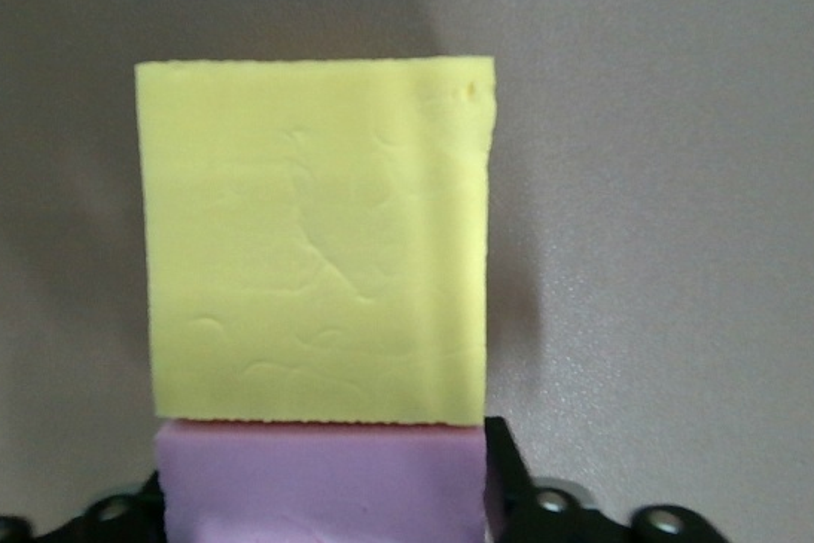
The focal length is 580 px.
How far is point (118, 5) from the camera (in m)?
0.151
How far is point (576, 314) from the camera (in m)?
0.160
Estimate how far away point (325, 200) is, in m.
0.101
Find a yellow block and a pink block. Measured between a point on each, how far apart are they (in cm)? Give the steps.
Yellow block: pixel (314, 240), depth ≈ 10.2 cm
Pink block: pixel (317, 500), depth ≈ 10.7 cm
Gap across the image ≈ 4.9 cm
Depth gap = 10.7 − 10.2 = 0.5 cm
Distance = √(gap across the image² + depth gap²) = √(4.9² + 0.5²) = 4.9 cm
